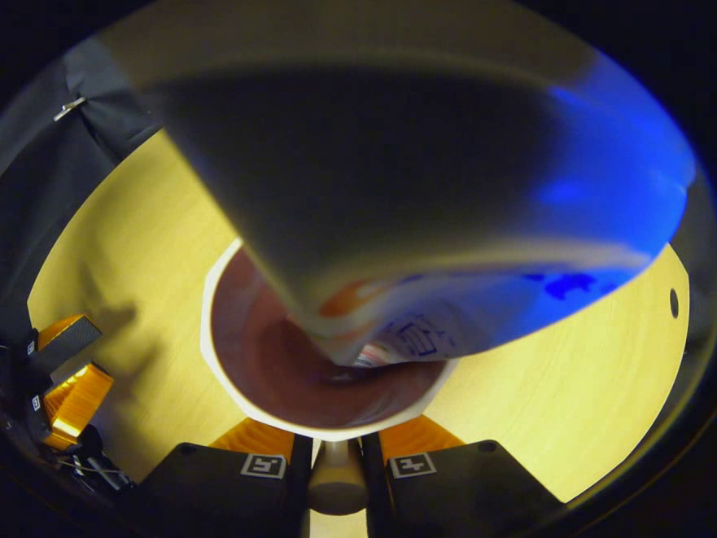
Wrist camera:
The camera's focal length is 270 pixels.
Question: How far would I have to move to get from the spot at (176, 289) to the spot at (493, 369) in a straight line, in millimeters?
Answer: 285 mm

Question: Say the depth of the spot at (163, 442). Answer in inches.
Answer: 5.6 in

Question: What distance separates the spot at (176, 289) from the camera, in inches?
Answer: 8.1 in

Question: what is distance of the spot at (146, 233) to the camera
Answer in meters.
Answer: 0.237 m

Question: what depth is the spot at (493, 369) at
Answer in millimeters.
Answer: 165 mm

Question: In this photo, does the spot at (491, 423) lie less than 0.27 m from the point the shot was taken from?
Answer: yep

